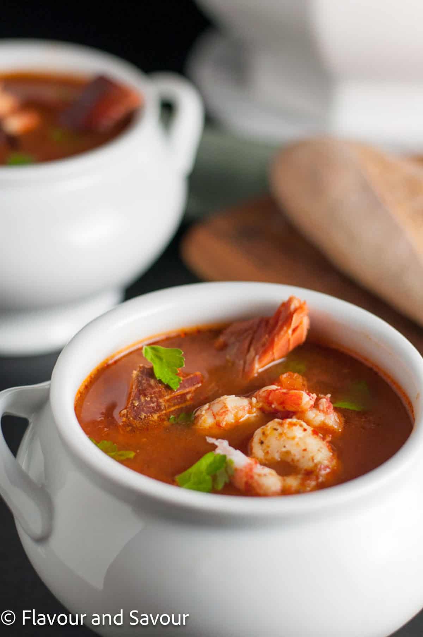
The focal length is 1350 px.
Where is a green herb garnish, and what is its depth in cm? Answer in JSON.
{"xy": [207, 473], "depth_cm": 39.6}
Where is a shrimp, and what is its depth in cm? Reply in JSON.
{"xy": [275, 450], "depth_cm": 40.5}
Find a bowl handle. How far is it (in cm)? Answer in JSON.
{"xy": [182, 117], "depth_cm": 64.0}
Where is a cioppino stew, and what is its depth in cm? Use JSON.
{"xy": [243, 409], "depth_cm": 42.4}
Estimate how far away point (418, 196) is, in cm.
61.0
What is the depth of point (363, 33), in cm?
67.9
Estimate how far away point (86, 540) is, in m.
0.395
